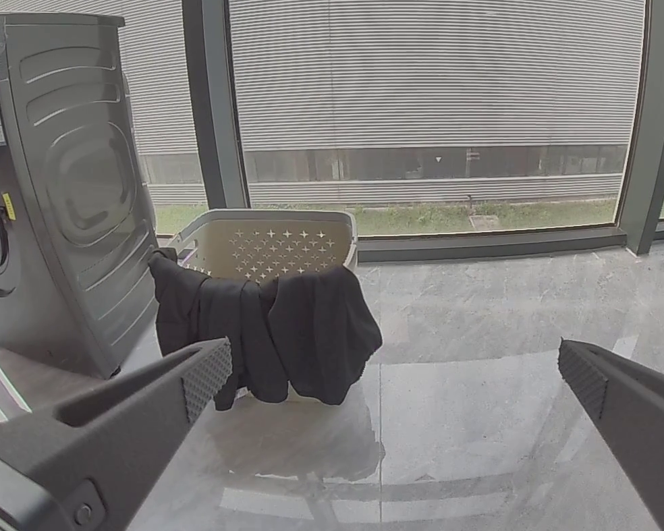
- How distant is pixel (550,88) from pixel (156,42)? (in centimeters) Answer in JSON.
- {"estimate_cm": 133.7}
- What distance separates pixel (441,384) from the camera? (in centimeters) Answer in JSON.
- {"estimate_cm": 80.1}
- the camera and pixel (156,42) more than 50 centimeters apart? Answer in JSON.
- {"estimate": true}
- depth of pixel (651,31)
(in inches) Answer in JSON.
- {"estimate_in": 27.2}
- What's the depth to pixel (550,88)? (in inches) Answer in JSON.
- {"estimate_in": 35.4}
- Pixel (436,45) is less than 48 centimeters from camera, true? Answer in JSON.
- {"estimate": false}
